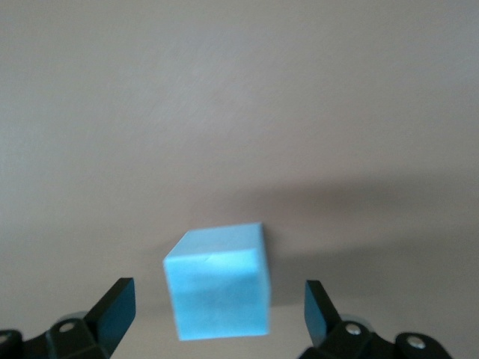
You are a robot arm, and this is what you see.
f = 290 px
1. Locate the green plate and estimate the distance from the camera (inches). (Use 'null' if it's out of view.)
null
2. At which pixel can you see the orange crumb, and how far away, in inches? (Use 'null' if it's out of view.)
null
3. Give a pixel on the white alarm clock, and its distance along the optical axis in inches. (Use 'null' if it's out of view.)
null
4. Please estimate the fingertips' distance from the blue block. Reply in plain English. (Use 'null' if it's out of view.)
Straight-line range from the fingertips to the blue block: 0.5 inches.
